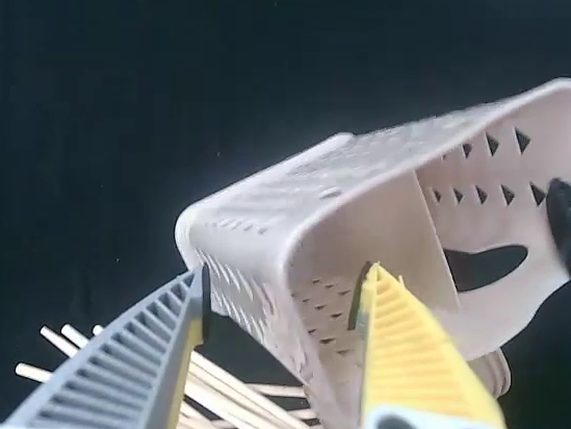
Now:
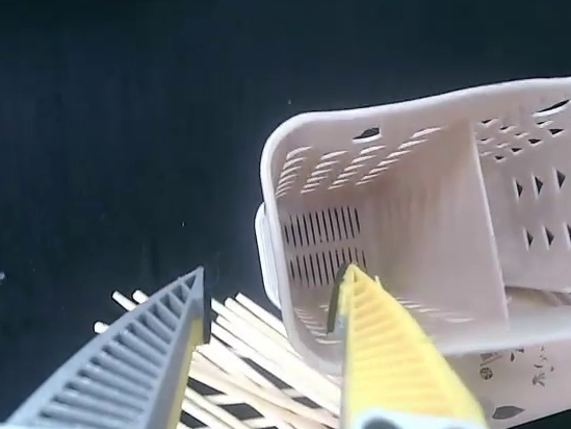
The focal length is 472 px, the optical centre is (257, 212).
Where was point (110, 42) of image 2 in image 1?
[52, 114]
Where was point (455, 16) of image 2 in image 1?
[347, 98]
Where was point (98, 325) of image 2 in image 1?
[20, 367]
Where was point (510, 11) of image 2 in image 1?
[391, 96]
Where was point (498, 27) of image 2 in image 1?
[383, 107]
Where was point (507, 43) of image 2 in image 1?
[390, 119]
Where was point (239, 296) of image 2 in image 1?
hidden
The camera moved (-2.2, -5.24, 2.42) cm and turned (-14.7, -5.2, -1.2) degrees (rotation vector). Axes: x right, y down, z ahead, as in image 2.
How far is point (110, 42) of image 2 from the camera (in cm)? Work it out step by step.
Match in image 1: (52, 114)
Lens distortion: small
Corrected for the turn = (52, 114) rotated by (14.7, 5.2, 1.2) degrees = (89, -21)
Disparity in y = -21 - 42 = -63 px
Pixels from centre = -21 - 212 = -233 px
Depth = (focal length * move down - pixels from centre * move ahead) / disparity = (472 * (-5.24) - (-233) * 2.42) / (-63) = (-2473.28 - (-563.86)) / (-63) = -1909.42 / (-63) = 30.3 cm
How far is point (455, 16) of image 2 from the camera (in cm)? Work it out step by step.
Match in image 1: (347, 98)
Lens distortion: small
Corrected for the turn = (347, 98) rotated by (14.7, 5.2, 1.2) degrees = (409, -44)
Disparity in y = -44 - 16 = -60 px
Pixels from centre = -44 - 212 = -256 px
Depth = (focal length * move down - pixels from centre * move ahead) / disparity = (472 * (-5.24) - (-256) * 2.42) / (-60) = (-2473.28 - (-619.52)) / (-60) = -1853.76 / (-60) = 30.9 cm
